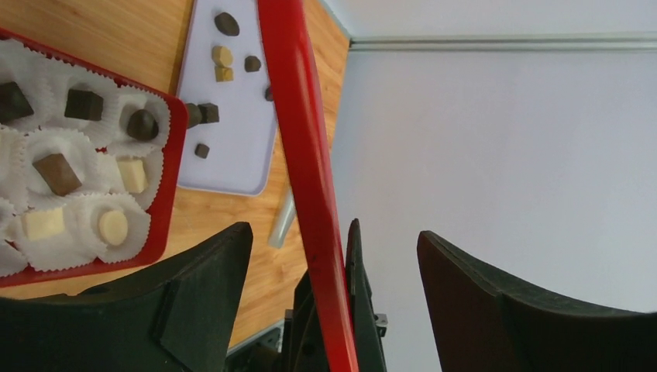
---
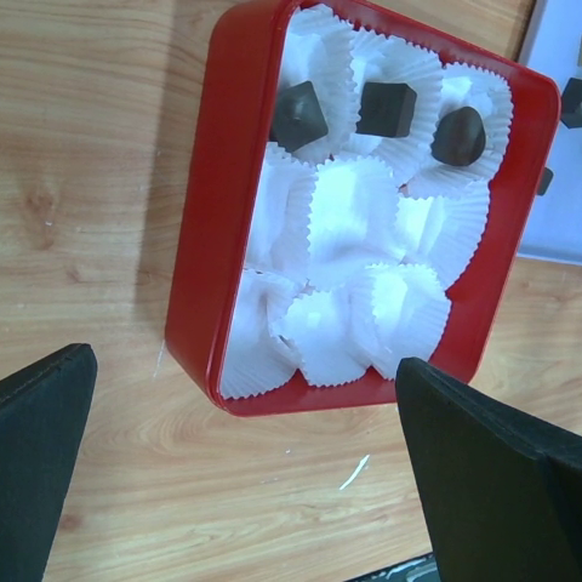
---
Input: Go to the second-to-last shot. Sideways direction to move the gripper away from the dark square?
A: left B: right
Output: B
